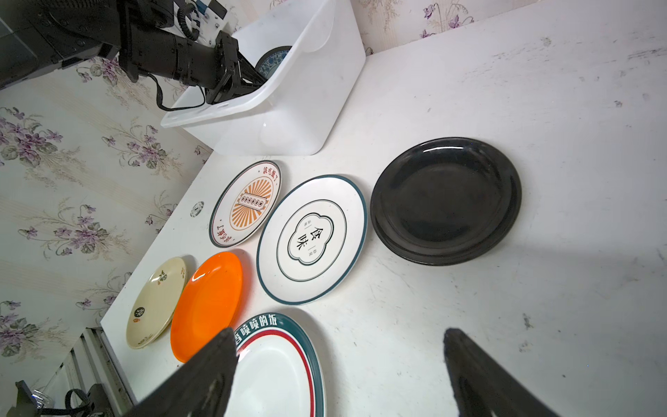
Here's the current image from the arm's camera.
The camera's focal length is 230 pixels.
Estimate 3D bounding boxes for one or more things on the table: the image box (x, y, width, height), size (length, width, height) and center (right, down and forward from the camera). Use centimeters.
- black plate: [370, 138, 151, 127]; [14.5, 14.1, 1.8]; [11.6, -1.0, 25.8] cm

